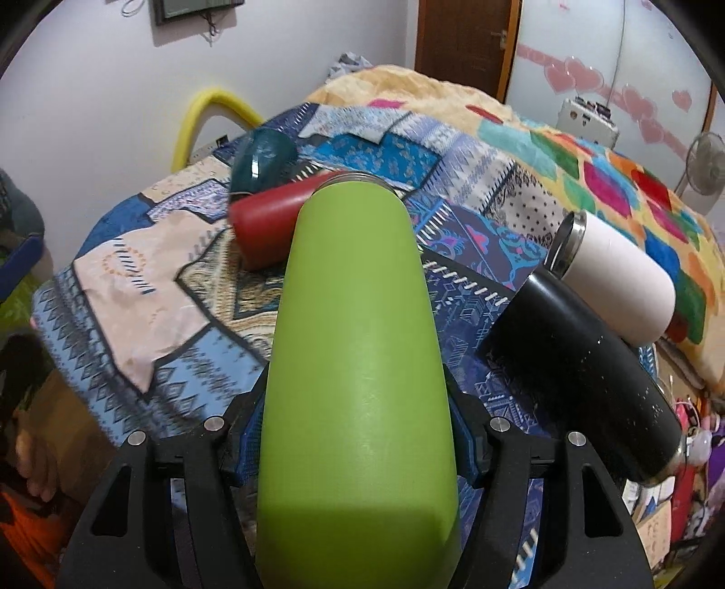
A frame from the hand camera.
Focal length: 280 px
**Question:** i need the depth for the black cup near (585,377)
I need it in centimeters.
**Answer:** 12.1cm

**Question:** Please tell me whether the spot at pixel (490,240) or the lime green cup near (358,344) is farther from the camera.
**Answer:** the spot at pixel (490,240)

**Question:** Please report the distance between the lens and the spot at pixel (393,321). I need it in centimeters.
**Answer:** 8.6cm

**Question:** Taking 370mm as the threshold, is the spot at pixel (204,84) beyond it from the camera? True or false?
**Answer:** true

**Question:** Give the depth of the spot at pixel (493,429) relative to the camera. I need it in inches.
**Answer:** 2.7in

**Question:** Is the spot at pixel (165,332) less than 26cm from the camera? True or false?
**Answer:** true

